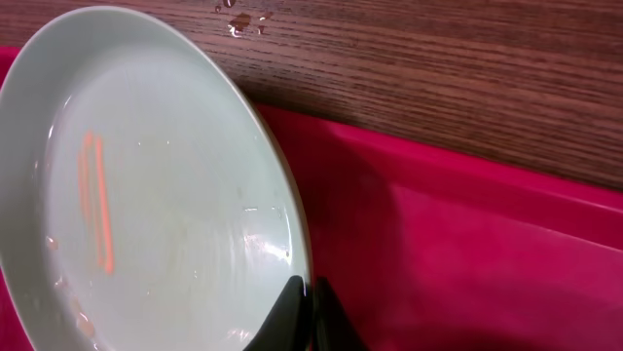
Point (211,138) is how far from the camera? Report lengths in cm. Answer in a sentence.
Point (211,138) appears at a camera distance of 12 cm.
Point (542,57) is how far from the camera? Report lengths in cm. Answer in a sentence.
Point (542,57) appears at a camera distance of 10 cm.
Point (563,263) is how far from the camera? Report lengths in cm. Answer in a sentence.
Point (563,263) appears at a camera distance of 10 cm.
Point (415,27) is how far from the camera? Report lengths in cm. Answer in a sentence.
Point (415,27) appears at a camera distance of 11 cm.
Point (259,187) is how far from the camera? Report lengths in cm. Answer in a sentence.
Point (259,187) appears at a camera distance of 12 cm.
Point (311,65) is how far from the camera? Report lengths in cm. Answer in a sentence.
Point (311,65) appears at a camera distance of 13 cm.
